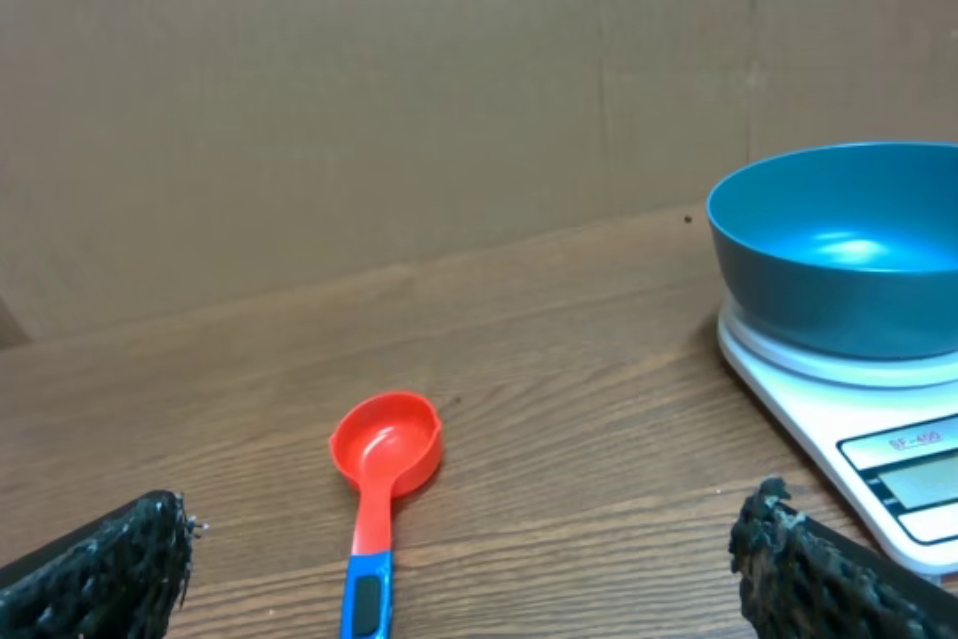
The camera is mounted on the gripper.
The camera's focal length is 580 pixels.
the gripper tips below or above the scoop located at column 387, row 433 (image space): Below
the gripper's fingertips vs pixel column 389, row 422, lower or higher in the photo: Lower
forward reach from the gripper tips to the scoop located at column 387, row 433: 0.22 m
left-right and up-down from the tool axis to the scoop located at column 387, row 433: Left: 0.05 m and down: 0.15 m
